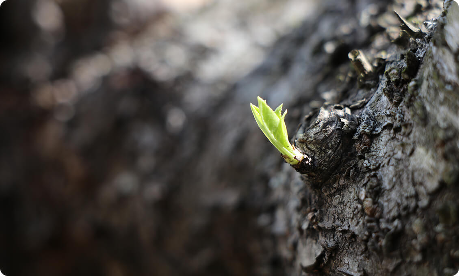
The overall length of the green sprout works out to 2.1 centimeters.
